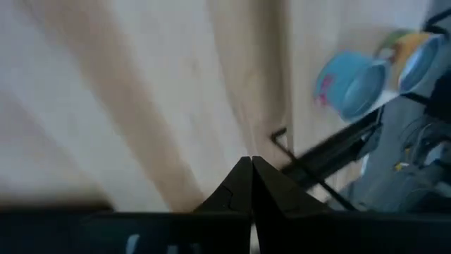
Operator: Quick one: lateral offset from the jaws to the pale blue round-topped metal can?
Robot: Right by 0.102 m.
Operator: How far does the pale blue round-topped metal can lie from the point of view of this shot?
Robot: 0.203 m.
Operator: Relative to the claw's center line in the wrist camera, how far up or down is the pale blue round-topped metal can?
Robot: Up by 0.027 m.
